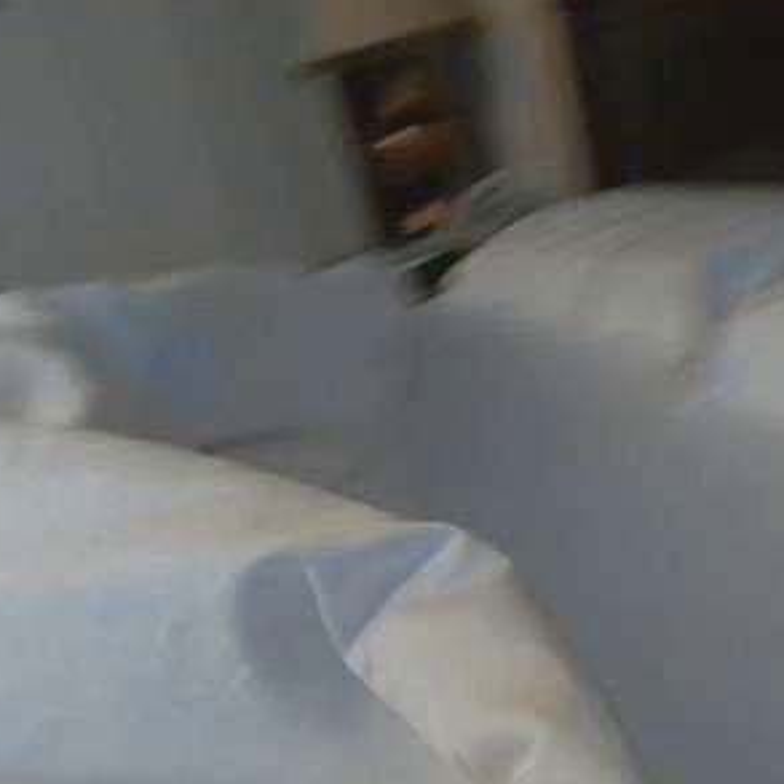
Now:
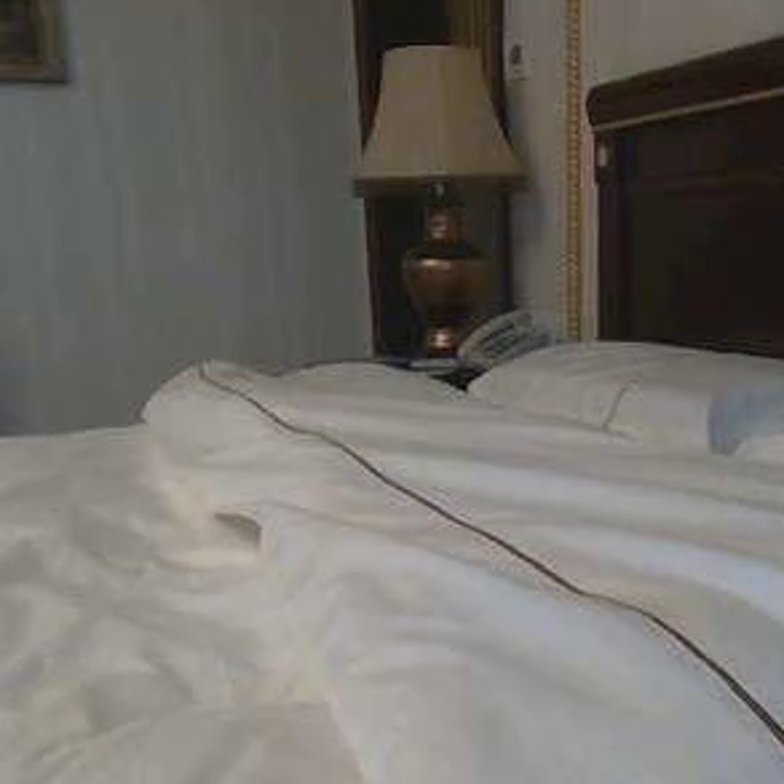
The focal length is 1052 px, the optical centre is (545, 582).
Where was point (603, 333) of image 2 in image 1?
[595, 178]
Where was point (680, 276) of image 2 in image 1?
[657, 108]
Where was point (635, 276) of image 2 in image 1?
[611, 114]
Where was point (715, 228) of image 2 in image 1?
[683, 49]
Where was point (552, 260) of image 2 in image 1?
[525, 107]
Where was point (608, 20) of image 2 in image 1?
out of view
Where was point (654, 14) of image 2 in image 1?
out of view
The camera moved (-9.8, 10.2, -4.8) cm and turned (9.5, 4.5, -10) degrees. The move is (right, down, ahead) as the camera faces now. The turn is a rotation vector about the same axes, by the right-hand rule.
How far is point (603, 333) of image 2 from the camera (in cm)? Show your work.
Same point in image 1: (595, 178)
Lens distortion: small
Without the rotation = (595, 178) rotated by (-9.5, -4.5, 10) degrees = (563, 375)
Disparity in y = 375 - 333 = 42 px
Pixels from centre = 375 - 582 = -207 px
Depth = (focal length * move down - pixels from centre * move ahead) / disparity = (1052 * 10.2 - (-207) * (-4.8)) / 42 = (10730.4 - 993.6) / 42 = 9736.8 / 42 = 231.8 cm
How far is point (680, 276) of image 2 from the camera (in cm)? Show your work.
Same point in image 1: (657, 108)
Lens distortion: small
Without the rotation = (657, 108) rotated by (-9.5, -4.5, 10) degrees = (631, 324)
Disparity in x = 631 - 680 = -49 px
Pixels from centre = 631 - 545 = 86 px
Depth = (focal length * move right - pixels from centre * move ahead) / disparity = (1052 * (-9.8) - 86 * (-4.8)) / (-49) = (-10309.6 - (-412.8)) / (-49) = -9896.8 / (-49) = 202.0 cm
